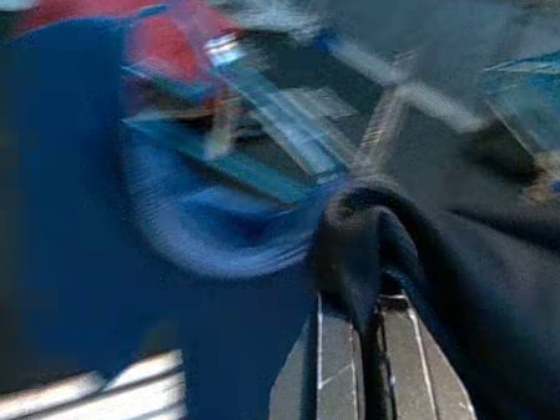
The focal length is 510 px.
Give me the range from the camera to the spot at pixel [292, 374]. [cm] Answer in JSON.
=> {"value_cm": 7.9}
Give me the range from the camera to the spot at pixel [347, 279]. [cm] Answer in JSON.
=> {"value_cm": 8.7}
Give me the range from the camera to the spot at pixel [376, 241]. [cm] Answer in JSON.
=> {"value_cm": 8.9}
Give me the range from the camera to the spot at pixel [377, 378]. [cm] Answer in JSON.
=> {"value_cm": 7.7}
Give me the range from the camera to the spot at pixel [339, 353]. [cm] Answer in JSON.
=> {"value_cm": 8.0}
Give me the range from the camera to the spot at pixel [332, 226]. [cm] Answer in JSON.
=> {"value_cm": 9.3}
